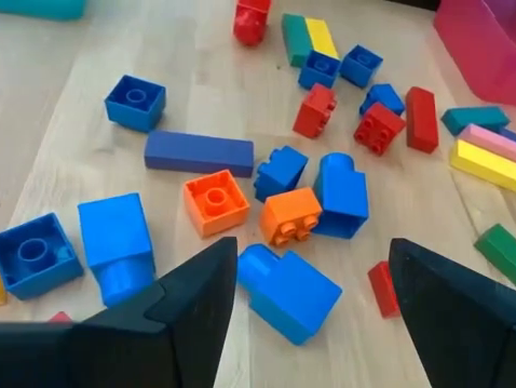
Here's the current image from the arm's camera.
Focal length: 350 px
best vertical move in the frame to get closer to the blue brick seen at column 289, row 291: down
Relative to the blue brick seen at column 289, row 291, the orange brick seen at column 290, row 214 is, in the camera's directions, 1 mm right, 40 mm up and 26 mm forward.
